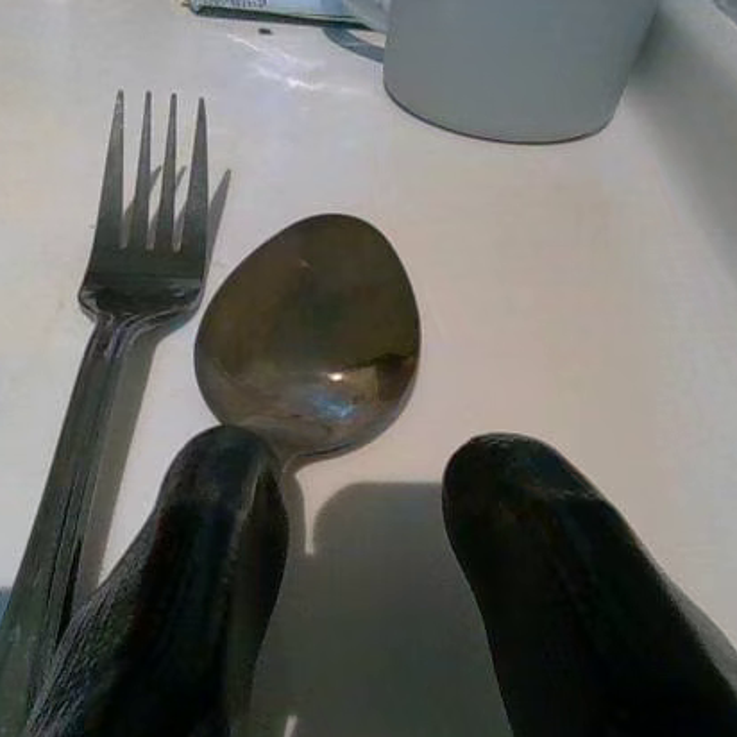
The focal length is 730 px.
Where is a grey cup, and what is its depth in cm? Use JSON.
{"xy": [514, 61], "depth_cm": 19.6}
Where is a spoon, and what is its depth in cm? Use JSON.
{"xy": [310, 342], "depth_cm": 13.7}
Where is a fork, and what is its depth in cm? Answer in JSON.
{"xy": [126, 304], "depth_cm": 14.2}
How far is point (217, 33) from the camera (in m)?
0.256
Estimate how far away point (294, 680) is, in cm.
9.7
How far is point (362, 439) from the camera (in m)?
0.129
